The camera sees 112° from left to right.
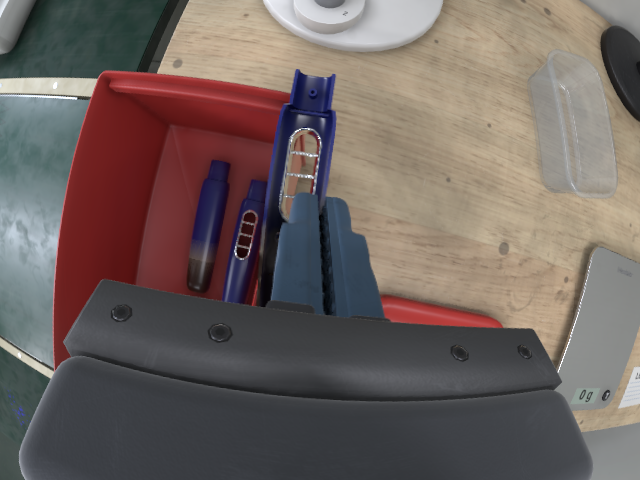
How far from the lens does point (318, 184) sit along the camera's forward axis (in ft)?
0.509

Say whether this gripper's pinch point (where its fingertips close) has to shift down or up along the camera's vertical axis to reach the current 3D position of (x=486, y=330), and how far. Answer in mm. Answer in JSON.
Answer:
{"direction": "down", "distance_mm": 35}

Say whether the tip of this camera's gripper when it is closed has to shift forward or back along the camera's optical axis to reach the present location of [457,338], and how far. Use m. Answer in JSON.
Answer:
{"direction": "back", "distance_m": 0.084}

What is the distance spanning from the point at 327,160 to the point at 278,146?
24 millimetres

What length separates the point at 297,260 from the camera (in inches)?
4.01

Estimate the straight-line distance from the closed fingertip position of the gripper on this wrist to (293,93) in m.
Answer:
0.058

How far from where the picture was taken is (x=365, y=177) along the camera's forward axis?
11.89 inches

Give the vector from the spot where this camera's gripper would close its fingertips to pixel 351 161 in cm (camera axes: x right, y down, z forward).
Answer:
(3.1, -6.2, 14.9)

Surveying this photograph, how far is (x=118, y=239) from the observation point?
0.252m

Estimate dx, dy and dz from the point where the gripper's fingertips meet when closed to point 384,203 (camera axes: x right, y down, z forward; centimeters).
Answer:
(6.2, -2.2, 15.2)

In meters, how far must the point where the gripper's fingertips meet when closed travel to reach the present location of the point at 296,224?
0.034

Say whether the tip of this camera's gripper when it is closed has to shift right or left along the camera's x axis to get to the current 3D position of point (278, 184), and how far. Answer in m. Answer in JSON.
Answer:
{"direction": "left", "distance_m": 0.019}

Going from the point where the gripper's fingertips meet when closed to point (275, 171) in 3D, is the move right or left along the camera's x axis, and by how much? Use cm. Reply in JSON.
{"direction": "left", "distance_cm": 2.0}

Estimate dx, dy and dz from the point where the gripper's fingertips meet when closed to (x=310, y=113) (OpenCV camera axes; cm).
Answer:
(-0.3, -4.7, -0.7)

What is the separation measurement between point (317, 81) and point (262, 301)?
112mm

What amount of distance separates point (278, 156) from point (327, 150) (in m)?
0.023

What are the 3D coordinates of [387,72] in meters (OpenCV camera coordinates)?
(0.068, -0.170, 0.297)

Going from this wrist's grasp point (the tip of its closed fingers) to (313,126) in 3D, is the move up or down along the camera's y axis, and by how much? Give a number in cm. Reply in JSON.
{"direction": "up", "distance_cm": 4.3}

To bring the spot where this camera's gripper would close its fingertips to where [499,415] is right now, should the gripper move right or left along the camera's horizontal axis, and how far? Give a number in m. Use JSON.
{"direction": "right", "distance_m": 0.036}

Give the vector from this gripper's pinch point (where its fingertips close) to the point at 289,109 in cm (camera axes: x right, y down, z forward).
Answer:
(-1.3, -4.9, -0.6)
